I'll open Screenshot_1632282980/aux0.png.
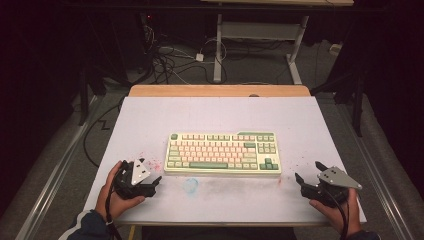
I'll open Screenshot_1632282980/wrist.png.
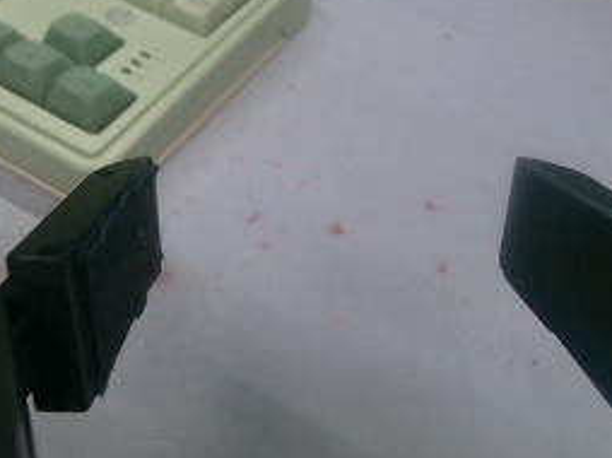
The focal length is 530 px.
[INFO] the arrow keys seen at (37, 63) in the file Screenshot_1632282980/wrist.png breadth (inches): 0.6
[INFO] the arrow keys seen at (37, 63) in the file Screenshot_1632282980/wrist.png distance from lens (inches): 5.9
